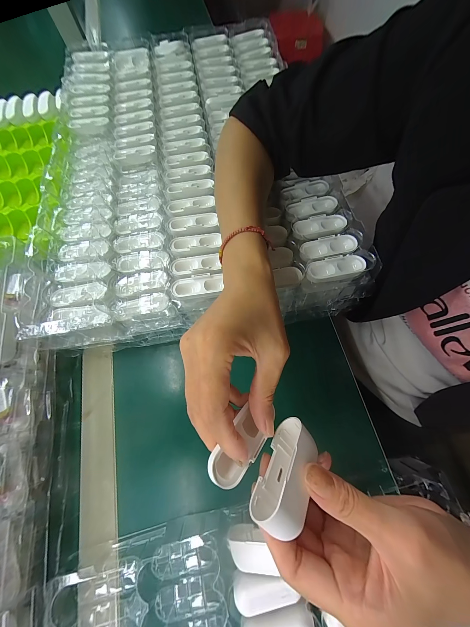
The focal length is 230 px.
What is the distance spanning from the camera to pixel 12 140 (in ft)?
1.512

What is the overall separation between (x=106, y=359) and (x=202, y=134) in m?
0.361

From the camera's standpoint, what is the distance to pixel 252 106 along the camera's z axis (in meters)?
0.241

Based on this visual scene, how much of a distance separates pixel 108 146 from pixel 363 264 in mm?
423

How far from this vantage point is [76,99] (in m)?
0.400

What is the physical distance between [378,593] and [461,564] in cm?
4.5

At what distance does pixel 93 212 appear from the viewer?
1.040 ft

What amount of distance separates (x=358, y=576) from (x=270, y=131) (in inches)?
14.04

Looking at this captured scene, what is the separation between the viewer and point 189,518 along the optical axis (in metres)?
0.241

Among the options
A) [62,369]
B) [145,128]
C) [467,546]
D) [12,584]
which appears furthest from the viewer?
[145,128]

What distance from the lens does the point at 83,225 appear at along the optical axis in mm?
307

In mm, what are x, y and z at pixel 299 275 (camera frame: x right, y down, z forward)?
(72, -42, 254)

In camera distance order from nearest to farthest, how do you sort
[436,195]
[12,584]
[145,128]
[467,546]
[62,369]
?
1. [467,546]
2. [436,195]
3. [12,584]
4. [62,369]
5. [145,128]

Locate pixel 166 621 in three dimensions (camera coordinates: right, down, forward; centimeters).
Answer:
(-6.4, 28.9, 21.3)

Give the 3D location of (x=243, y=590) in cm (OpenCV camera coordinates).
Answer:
(0.7, 24.6, 20.1)

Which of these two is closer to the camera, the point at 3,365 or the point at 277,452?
the point at 277,452

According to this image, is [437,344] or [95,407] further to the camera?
[95,407]

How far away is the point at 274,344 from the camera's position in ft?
0.520

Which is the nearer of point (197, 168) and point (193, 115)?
point (197, 168)

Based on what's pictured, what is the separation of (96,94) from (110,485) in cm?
61.2

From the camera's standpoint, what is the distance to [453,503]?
213mm

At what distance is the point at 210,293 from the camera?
0.242 m

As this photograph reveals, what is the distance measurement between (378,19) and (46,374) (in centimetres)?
201.0
